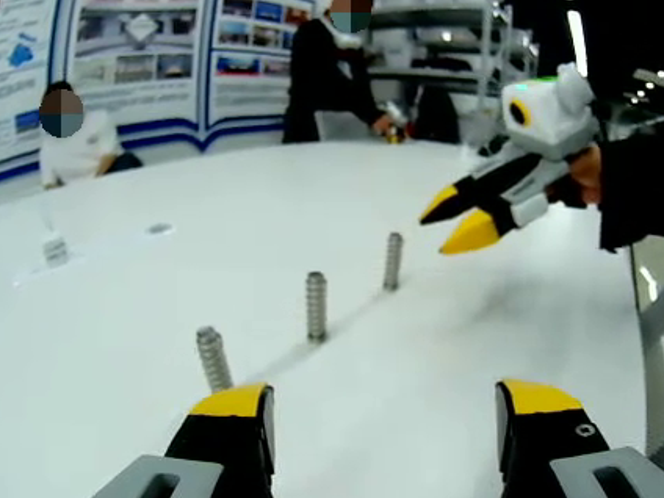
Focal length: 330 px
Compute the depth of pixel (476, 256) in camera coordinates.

15.6in

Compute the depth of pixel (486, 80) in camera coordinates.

72.7in

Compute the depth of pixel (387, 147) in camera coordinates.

52.4in

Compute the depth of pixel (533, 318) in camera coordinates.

10.6in

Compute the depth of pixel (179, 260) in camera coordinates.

14.5in

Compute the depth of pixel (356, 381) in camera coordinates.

8.5in

